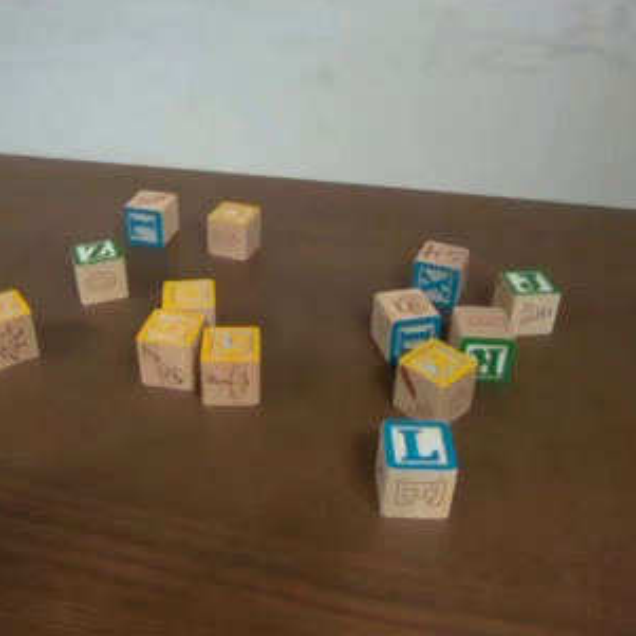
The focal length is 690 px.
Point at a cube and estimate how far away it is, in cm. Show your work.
Position in the image: (438, 372)
Edges: (398, 375), (473, 385)
Span in the image = sqrt((473 - 398)^2 + (385 - 375)^2) = 76 px
True span ≈ 3.9 cm
Distance from the camera = focal length * true span / span in the image = 690 * 3.9 / 76 = 35.4 cm
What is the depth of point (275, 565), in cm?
28.3
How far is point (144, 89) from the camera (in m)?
0.63
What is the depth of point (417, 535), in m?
0.30
